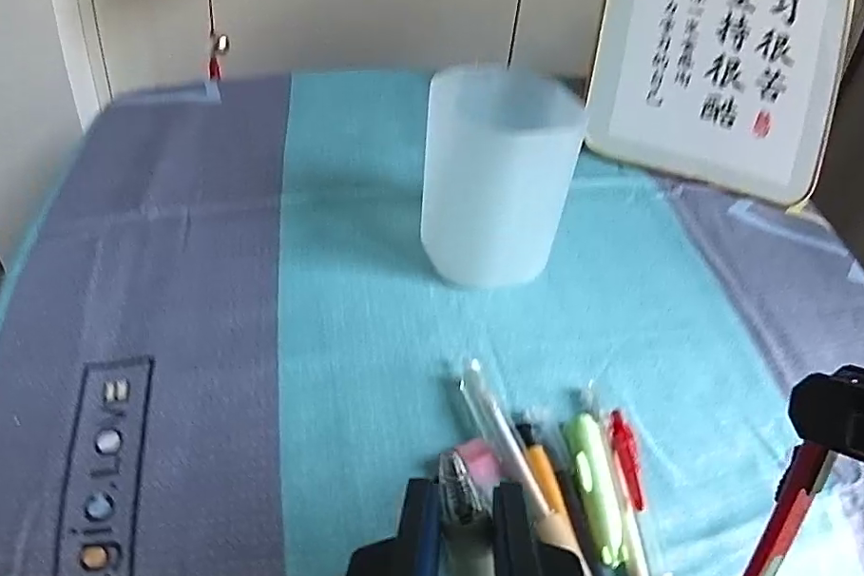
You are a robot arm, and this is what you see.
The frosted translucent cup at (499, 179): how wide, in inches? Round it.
3 in
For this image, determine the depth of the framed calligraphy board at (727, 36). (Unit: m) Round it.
0.35 m
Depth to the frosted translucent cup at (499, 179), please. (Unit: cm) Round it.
25 cm
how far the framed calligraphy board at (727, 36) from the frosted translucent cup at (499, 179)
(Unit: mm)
254 mm
